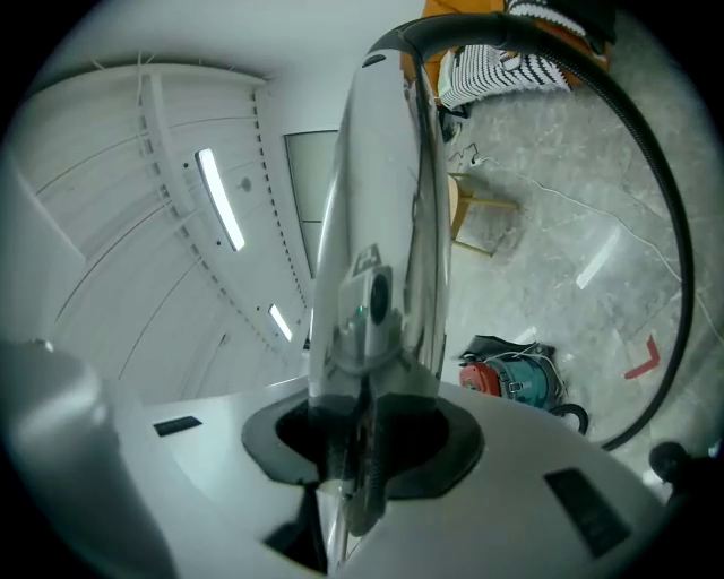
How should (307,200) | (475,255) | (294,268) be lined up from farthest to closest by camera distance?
(294,268) → (307,200) → (475,255)

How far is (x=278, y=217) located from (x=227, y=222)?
6.170 feet

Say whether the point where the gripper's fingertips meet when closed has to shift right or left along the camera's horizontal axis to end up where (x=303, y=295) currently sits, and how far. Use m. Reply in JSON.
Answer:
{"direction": "left", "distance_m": 1.782}

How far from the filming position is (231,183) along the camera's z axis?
6.030 feet

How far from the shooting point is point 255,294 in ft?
9.065

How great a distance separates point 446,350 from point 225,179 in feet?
11.575

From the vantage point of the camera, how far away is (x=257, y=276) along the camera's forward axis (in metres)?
2.797

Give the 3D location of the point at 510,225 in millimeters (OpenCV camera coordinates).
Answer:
(989, -423, 893)

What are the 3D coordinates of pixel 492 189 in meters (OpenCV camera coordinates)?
(1.025, -0.785, 1.044)

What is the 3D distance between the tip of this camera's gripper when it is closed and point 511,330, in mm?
1216

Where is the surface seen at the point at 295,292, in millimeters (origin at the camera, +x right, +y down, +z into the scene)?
(-1826, 92, 4519)

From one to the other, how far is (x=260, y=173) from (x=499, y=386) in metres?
3.868

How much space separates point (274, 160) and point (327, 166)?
99.1cm

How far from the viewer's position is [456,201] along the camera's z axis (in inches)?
33.40

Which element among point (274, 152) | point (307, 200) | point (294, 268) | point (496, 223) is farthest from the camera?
point (294, 268)

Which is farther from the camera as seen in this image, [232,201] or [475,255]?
[232,201]

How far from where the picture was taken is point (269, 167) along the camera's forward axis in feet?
8.326

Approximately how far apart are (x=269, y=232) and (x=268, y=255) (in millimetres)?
447

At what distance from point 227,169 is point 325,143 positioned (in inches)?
62.67

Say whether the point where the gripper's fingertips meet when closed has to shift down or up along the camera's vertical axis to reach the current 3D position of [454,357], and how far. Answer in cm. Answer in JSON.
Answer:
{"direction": "down", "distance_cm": 33.2}

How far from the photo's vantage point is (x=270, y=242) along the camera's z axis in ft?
10.222

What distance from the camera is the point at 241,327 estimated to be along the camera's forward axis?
2428mm

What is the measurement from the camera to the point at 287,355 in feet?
13.641

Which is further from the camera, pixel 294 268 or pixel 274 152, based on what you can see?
pixel 294 268

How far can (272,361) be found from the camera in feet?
10.985

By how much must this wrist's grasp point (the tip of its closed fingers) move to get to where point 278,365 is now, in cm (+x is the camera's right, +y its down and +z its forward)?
(-197.2, 177.1, 352.3)

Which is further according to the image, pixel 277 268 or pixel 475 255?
pixel 277 268
